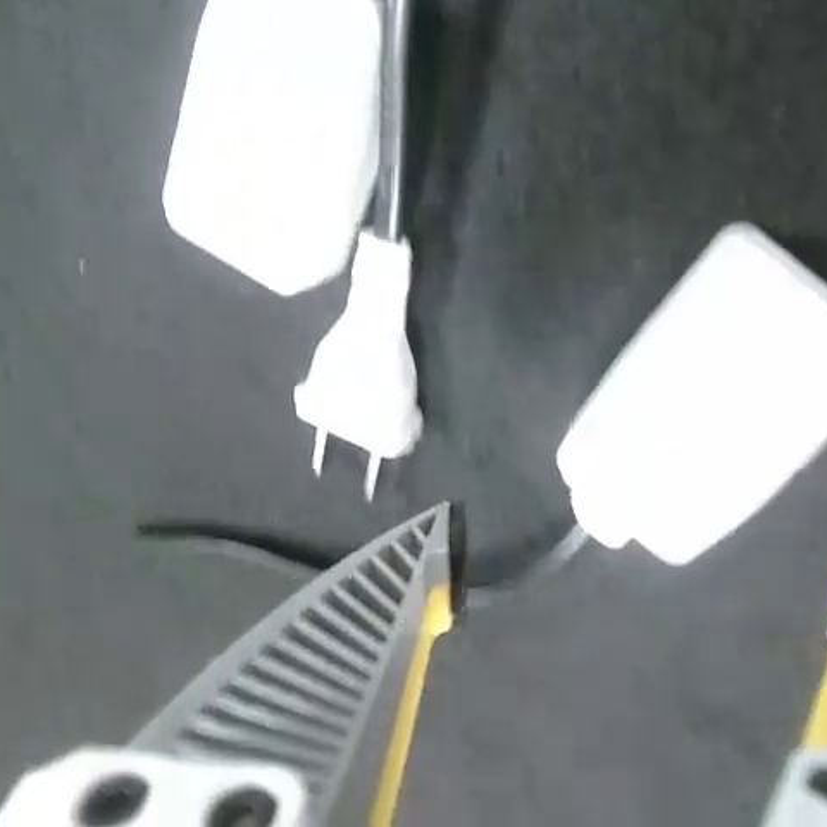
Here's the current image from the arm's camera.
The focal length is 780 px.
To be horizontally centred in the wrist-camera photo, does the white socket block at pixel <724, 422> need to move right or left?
Left

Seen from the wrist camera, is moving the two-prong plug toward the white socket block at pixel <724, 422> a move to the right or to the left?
Right

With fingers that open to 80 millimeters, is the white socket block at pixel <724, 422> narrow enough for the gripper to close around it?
Yes

